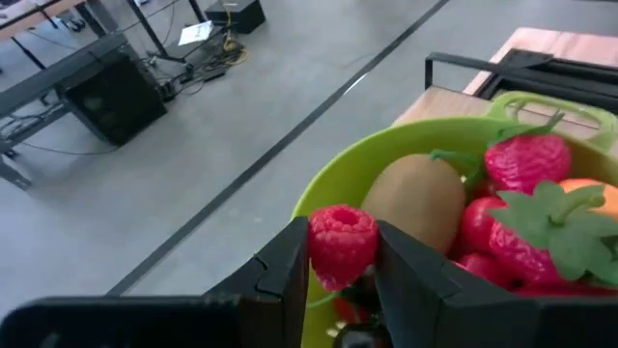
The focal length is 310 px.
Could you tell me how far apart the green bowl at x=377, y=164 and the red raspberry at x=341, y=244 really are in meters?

Around 0.09m.

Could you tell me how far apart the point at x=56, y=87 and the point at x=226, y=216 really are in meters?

Around 1.42m.

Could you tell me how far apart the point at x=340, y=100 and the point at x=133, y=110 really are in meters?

Around 1.49m.

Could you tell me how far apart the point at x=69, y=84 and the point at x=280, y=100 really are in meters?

Around 1.33m.

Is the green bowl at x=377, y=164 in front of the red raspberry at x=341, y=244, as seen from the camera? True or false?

False.

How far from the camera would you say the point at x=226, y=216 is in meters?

Around 1.65m.

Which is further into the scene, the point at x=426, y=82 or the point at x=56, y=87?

The point at x=56, y=87.

